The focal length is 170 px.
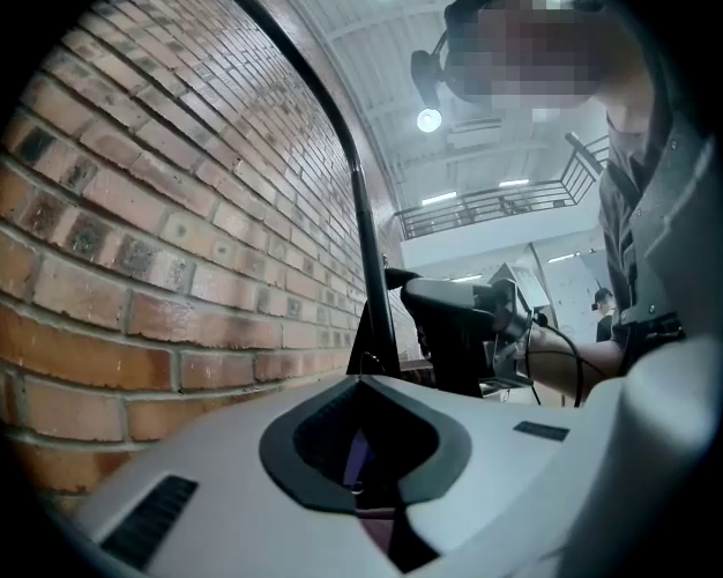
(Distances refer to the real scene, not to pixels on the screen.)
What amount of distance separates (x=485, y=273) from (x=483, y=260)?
1.092m

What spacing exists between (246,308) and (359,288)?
1.893 feet

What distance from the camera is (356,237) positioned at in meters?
0.927

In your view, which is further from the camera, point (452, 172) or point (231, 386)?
point (452, 172)

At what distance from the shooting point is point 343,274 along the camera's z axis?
676 millimetres

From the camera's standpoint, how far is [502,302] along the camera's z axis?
0.558 ft

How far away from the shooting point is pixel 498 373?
0.145 metres

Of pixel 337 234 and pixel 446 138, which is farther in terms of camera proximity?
pixel 446 138

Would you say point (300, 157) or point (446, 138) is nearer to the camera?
point (300, 157)

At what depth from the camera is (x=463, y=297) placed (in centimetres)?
17.7

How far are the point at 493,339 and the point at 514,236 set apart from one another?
14.138 ft

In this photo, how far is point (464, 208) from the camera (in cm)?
358.1

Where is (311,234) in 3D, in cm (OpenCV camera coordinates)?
(-15.5, -16.9, 51.3)

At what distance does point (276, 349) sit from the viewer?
31.4 centimetres

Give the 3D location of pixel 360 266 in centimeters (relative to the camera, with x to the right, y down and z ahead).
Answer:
(-0.3, -11.7, 89.9)

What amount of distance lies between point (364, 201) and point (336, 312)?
400 millimetres

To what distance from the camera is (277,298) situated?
345 mm

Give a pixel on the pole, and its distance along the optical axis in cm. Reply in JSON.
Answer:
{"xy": [372, 301], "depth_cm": 19.3}
